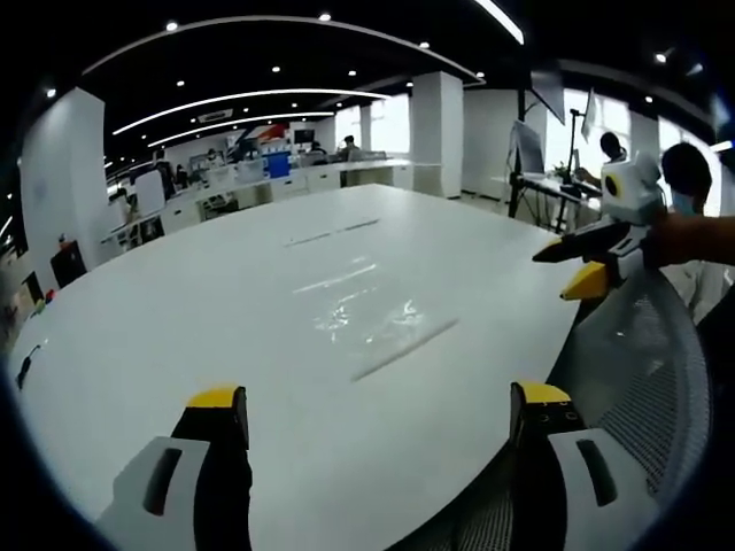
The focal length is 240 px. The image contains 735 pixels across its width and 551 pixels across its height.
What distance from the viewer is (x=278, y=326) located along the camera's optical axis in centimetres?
32.3

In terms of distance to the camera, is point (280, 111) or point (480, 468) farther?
point (280, 111)

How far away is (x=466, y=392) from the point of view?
22.5 centimetres

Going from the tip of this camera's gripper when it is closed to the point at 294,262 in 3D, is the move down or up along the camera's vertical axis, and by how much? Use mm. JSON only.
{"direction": "up", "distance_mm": 81}

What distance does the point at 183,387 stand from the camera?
0.691 feet

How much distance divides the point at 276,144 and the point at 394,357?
6.662 m

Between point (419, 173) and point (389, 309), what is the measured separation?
4629mm

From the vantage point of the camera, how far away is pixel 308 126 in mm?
6297

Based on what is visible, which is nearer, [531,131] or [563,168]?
[531,131]

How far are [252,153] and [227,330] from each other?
6.065 meters

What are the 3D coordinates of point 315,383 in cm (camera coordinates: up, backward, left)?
(-11.6, -24.1, 6.4)

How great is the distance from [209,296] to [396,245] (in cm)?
41.9

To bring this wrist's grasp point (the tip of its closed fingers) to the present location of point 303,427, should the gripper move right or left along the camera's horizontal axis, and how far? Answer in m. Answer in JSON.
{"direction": "left", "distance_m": 0.065}

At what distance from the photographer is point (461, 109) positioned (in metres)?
3.928

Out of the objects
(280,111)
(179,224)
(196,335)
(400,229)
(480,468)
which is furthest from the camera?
(280,111)

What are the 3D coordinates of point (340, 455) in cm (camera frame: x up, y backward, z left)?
(-15.7, -17.1, 2.9)

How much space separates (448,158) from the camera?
13.967 ft

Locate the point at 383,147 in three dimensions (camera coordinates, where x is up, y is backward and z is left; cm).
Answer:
(342.8, -583.3, -24.3)

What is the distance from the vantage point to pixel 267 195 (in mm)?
2438

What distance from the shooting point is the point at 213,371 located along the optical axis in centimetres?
24.1

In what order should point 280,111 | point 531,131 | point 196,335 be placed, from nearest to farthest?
point 196,335 → point 531,131 → point 280,111

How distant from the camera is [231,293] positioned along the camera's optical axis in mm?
395

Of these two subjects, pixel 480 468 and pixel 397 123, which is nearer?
pixel 480 468

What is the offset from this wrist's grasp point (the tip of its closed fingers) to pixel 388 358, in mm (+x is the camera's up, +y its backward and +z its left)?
(-45, -149, -20)

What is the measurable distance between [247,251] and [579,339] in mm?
716

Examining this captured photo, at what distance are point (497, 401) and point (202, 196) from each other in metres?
2.535

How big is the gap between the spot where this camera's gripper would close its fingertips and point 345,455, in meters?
0.118
